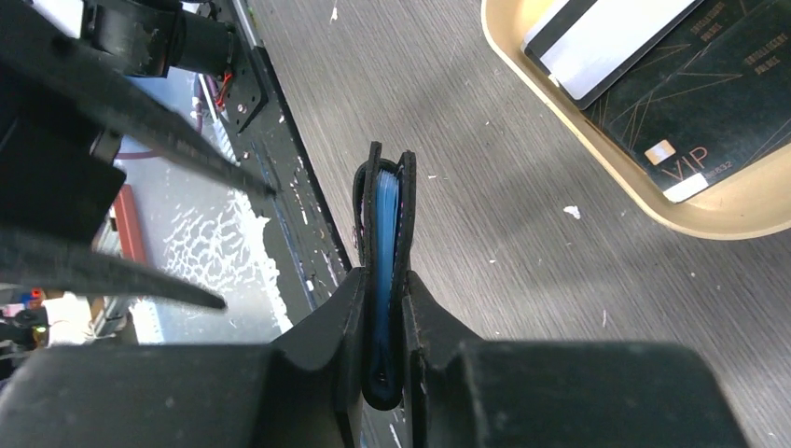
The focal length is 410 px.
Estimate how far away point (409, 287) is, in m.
0.120
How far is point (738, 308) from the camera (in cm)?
19.4
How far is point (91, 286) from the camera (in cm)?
13.6
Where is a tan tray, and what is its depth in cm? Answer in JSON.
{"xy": [740, 210], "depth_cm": 18.6}
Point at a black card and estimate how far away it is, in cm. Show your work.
Location: (710, 121)
Edges: (694, 59), (767, 153)
Apparent span = sqrt((767 - 694)**2 + (153 - 59)**2) = 119 px
Real span ~ 5.4 cm
Distance from the camera = focal length * real span / apparent span = 410 * 5.4 / 119 = 18.6 cm
